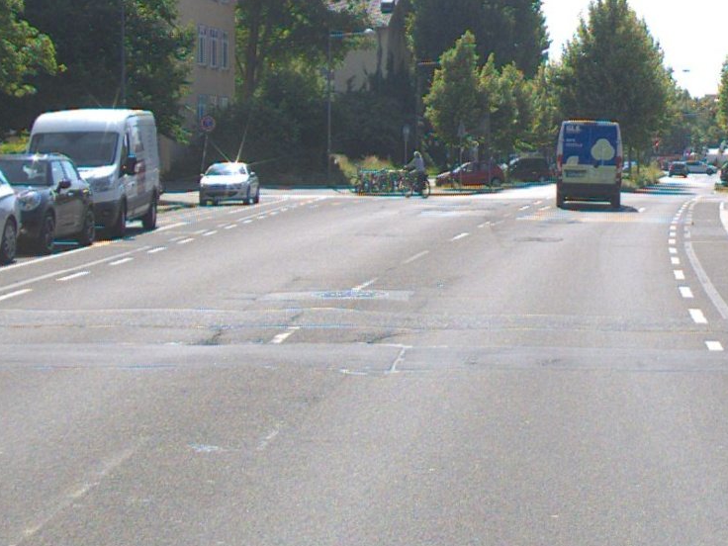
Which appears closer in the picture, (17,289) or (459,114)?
(17,289)

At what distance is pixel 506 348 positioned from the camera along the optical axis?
41.1 feet

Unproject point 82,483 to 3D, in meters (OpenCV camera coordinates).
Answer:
(-1.26, 0.90, 7.61)

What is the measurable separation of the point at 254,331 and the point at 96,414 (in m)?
4.27

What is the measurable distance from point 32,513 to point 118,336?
659 cm

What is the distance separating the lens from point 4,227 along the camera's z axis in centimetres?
2405

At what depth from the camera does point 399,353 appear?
1232 cm

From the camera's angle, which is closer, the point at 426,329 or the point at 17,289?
the point at 426,329

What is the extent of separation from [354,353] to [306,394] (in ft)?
6.40

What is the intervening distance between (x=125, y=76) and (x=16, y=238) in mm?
22666

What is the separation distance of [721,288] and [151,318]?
270 inches

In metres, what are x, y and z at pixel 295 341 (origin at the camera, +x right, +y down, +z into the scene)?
(-0.53, 0.52, 12.92)

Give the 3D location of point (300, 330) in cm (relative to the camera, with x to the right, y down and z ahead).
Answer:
(-53, 46, 1370)

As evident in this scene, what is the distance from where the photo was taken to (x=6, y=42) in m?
39.3

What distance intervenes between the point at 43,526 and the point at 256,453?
5.46 ft

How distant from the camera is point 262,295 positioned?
17306mm

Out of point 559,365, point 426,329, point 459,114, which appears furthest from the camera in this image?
point 459,114

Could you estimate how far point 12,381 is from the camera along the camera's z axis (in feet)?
35.8

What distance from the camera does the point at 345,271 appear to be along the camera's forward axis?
20.3 m

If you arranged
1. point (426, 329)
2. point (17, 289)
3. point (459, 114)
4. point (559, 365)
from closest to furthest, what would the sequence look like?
point (559, 365), point (426, 329), point (17, 289), point (459, 114)

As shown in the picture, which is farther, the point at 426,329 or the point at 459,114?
the point at 459,114

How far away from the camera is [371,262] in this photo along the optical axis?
22.3 metres

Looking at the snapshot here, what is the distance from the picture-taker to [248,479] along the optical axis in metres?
7.58
